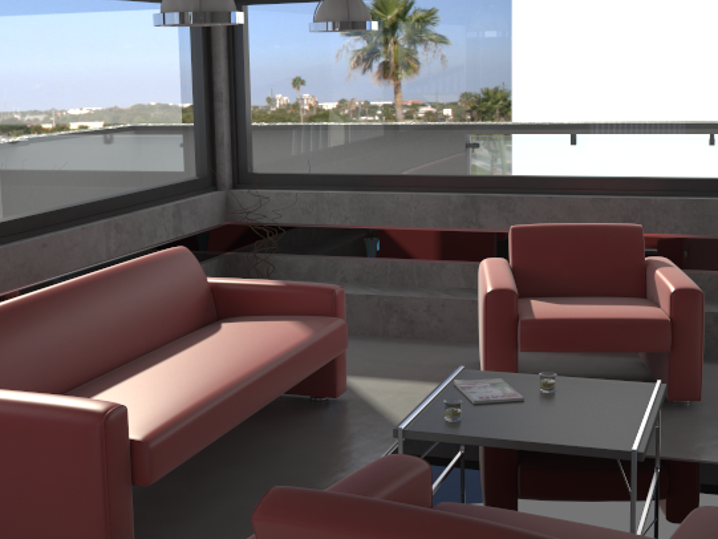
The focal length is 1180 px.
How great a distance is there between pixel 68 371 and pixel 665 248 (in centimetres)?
425

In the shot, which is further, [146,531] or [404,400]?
[404,400]

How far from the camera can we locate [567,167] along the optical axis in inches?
322

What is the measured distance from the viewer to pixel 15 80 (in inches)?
258

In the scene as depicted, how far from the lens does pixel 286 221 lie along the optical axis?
8749mm

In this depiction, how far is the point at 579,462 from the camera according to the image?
5.66 meters

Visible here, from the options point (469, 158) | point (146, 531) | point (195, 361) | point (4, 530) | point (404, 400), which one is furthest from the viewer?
point (469, 158)

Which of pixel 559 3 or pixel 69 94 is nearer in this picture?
pixel 69 94

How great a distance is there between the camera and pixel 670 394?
6.48 meters

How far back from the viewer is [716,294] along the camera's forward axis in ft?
25.7

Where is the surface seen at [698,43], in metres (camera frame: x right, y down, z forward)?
(2.22, -1.48, 7.76)

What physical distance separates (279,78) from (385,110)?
2.84 ft

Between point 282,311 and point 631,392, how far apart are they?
2.14m

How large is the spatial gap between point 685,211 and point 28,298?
4.43 meters

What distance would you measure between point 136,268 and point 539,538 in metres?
3.95

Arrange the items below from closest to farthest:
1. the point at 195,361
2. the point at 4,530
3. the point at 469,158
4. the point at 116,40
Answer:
the point at 4,530
the point at 195,361
the point at 116,40
the point at 469,158

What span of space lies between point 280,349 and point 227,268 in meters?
3.26

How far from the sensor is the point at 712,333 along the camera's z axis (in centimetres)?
749

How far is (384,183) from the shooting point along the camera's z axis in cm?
858

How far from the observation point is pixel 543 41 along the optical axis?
8.09 meters

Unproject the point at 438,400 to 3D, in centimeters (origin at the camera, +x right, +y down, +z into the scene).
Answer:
(35, 58, 523)

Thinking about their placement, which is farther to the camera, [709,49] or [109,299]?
[709,49]

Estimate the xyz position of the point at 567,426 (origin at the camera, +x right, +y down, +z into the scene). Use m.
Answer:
(0.84, 0.64, 4.83)
